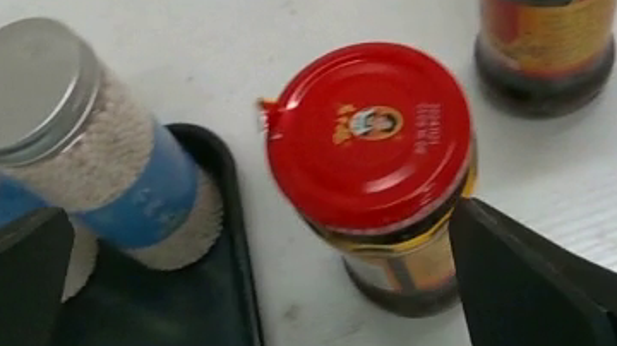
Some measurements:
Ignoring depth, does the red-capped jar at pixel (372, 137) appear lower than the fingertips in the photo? No.
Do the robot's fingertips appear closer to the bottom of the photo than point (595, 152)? Yes.
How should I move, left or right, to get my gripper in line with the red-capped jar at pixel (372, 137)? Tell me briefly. To line up with the red-capped jar at pixel (372, 137), the gripper must shift right.
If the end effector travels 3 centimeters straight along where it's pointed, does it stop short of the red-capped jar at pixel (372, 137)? Yes.
